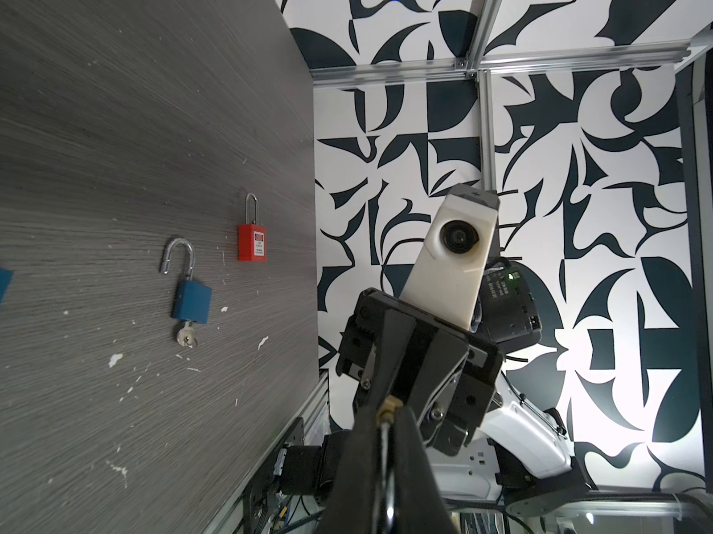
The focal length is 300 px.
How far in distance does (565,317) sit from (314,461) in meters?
0.653

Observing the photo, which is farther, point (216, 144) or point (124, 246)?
point (216, 144)

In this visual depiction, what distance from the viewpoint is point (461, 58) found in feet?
2.414

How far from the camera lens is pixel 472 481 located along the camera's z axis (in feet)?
1.355

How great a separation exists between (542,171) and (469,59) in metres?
0.322

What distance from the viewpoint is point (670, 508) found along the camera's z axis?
657 millimetres

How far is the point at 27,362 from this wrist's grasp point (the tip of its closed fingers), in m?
0.219

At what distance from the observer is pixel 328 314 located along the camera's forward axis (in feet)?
2.673

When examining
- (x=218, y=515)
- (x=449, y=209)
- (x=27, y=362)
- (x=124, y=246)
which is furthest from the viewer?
(x=218, y=515)

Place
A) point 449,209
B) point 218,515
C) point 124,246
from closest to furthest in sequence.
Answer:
point 449,209 → point 124,246 → point 218,515

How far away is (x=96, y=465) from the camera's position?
230 mm

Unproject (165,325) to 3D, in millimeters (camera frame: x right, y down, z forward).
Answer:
(-172, 49, 289)

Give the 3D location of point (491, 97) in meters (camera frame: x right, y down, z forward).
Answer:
(0.350, -0.410, 0.728)

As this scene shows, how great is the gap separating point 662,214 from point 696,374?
37.2cm

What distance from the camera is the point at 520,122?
732 mm

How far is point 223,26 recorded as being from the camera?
38.0 centimetres

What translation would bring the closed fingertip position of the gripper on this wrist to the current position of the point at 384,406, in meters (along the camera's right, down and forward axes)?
(0.004, 0.004, 0.025)

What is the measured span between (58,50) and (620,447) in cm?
111.4

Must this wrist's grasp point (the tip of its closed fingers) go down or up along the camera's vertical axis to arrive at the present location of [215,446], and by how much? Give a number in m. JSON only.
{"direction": "down", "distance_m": 0.141}

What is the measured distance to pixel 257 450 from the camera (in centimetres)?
45.0

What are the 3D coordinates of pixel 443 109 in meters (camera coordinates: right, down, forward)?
(0.234, -0.395, 0.767)

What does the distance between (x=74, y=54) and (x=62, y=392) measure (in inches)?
8.19

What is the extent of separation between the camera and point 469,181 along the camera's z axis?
75.7 centimetres

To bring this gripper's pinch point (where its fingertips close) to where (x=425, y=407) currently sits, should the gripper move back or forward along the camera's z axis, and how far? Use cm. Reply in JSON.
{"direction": "forward", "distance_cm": 3.9}

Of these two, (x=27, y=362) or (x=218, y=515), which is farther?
(x=218, y=515)

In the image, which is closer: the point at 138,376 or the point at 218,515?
the point at 138,376

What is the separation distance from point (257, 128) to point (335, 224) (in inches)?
14.61
